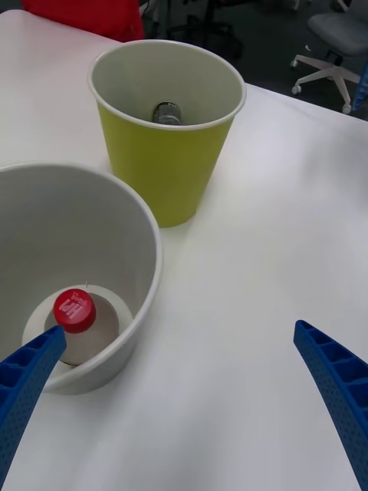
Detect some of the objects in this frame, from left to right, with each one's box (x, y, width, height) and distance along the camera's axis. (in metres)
- white bucket: [0, 163, 162, 231]; 0.352 m
- red chair: [22, 0, 121, 42]; 0.883 m
- bottle with red cap: [53, 288, 66, 77]; 0.369 m
- yellow-green bucket: [89, 40, 157, 187]; 0.396 m
- dark metal can: [152, 102, 30, 24]; 0.470 m
- gray office chair: [291, 0, 77, 114]; 2.016 m

